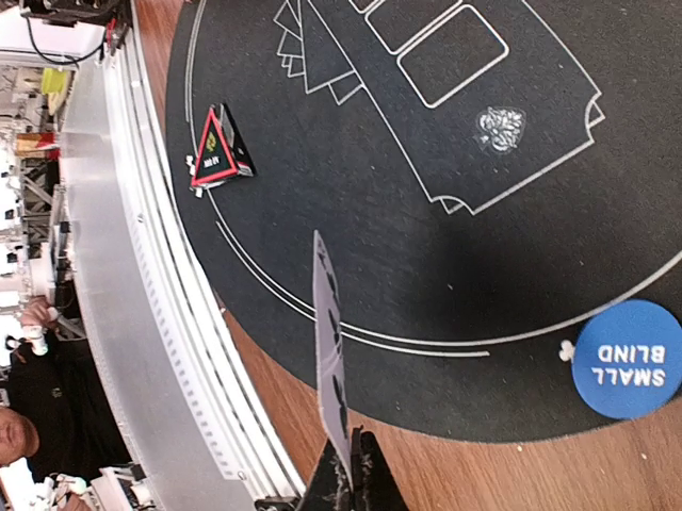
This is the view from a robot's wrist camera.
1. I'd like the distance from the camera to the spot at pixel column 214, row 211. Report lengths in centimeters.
25.5
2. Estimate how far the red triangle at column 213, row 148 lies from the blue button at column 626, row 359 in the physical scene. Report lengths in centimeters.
26.1
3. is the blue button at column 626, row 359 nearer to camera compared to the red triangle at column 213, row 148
yes
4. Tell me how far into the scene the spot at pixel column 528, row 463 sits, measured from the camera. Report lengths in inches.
5.4
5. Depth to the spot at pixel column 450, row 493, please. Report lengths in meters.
0.162
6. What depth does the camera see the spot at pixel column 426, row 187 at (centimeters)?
15.5
